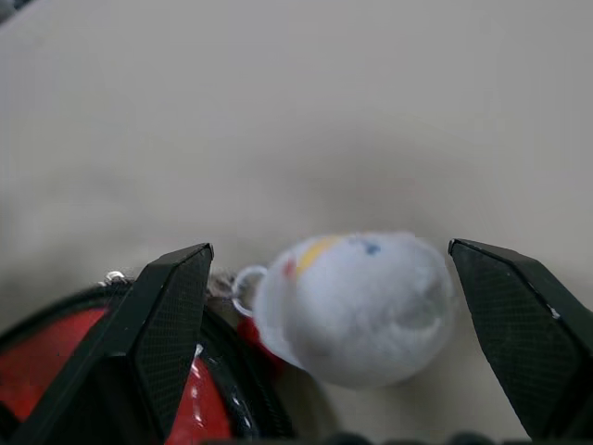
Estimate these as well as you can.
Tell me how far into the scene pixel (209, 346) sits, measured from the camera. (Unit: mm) ~124 millimetres.
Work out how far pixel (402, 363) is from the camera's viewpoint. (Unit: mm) ~93 millimetres.
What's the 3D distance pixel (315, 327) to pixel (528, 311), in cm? ~4.7 centimetres.
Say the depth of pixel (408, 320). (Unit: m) ~0.092 metres.
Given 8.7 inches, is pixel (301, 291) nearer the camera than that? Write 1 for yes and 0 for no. 1
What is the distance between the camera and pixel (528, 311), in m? ~0.070 metres.
